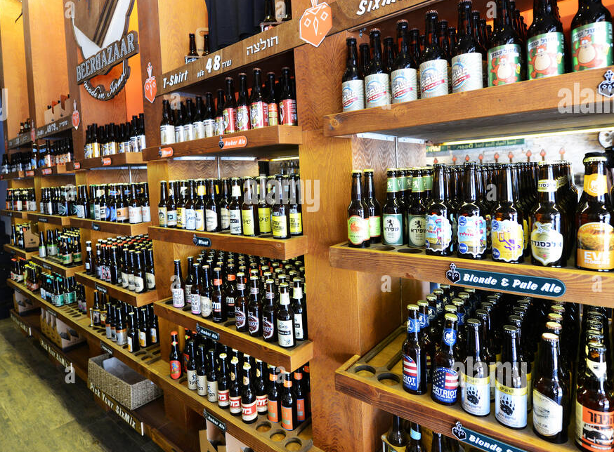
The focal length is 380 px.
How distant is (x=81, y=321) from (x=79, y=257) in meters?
0.78

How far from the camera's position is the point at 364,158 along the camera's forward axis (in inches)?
64.6

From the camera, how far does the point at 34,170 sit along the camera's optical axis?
427 cm

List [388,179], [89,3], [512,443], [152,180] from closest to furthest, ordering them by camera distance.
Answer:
[512,443] < [388,179] < [152,180] < [89,3]

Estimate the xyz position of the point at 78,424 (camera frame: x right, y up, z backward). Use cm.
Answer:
(-185, -161, -296)

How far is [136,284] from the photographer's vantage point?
269cm

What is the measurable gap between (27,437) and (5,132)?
4628 mm

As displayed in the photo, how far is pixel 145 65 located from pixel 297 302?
1.92 meters

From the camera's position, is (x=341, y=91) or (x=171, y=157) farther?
(x=171, y=157)

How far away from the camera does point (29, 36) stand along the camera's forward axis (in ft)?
14.8

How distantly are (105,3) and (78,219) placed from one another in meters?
1.77

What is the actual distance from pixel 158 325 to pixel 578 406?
97.1 inches

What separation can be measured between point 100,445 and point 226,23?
304 centimetres

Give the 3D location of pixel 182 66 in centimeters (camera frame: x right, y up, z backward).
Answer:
(-73, 93, -218)

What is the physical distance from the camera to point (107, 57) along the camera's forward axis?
117 inches

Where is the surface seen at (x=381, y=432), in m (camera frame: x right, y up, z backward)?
(0.33, -0.94, -1.78)

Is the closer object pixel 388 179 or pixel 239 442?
pixel 388 179

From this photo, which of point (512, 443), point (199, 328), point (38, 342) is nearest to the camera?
point (512, 443)

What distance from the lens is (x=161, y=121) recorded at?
241 centimetres

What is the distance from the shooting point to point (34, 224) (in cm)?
495

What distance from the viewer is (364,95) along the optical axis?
144 centimetres

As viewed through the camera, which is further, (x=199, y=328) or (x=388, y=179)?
(x=199, y=328)

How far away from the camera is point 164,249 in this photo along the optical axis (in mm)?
2528
